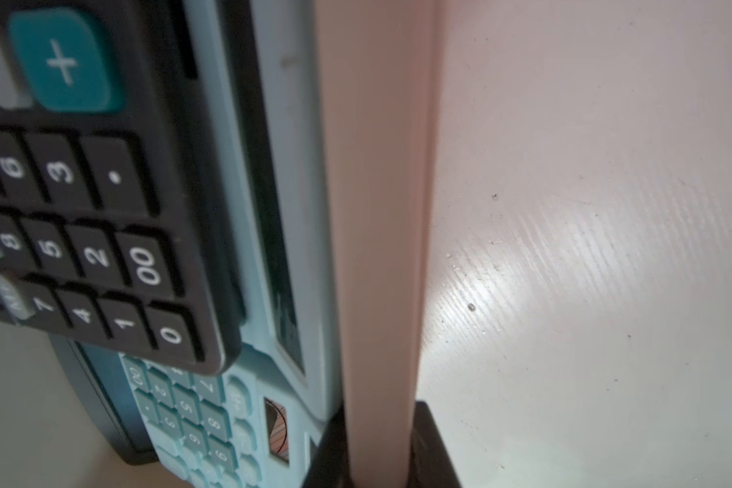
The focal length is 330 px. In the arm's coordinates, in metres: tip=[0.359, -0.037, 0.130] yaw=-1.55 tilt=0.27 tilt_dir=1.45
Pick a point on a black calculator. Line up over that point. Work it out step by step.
Black calculator: at (81, 223)
Spot straight below the gripper: (388, 421)
Error right in the picture ≈ -0.079 m
Error up in the picture ≈ 0.053 m
Picture right, in the arm's axes = (cos(yaw), sin(yaw)) = (cos(-1.55), sin(-1.55)) = (0.021, -1.000)
Picture up, in the arm's axes = (-sin(yaw), cos(yaw)) = (1.000, 0.021)
Move = error right × picture right + error up × picture up = -0.079 × (0.021, -1.000) + 0.053 × (1.000, 0.021) = (0.051, 0.080) m
Target = tip + move = (0.359, -0.037) + (0.051, 0.080) = (0.410, 0.043) m
Length of the move = √(0.051² + 0.080²) = 0.095 m
Lined up before the move (within 0.02 m)? 0.095 ≥ 0.02, so no
